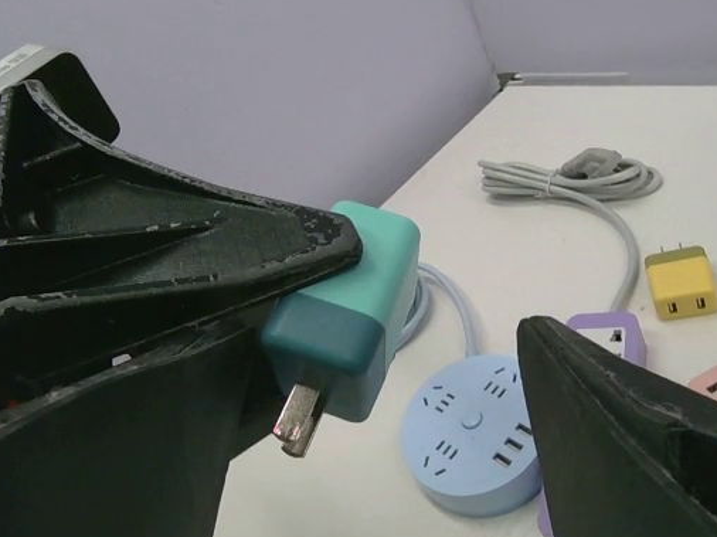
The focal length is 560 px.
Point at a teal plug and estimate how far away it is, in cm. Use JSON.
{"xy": [330, 335], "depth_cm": 12.6}
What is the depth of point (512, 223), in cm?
55.8
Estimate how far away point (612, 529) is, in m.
0.086
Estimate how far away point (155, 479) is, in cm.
9.1
